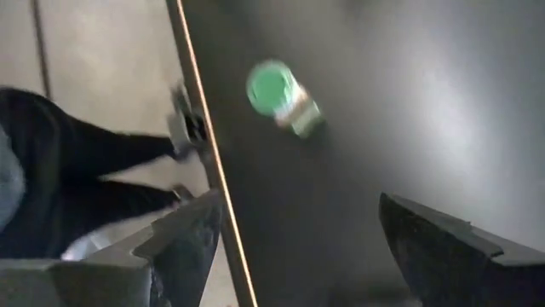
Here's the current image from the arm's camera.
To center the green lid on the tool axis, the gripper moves 1.5 centimeters to the left and 3.1 centimeters up.
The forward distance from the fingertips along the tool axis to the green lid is 15.0 centimeters.
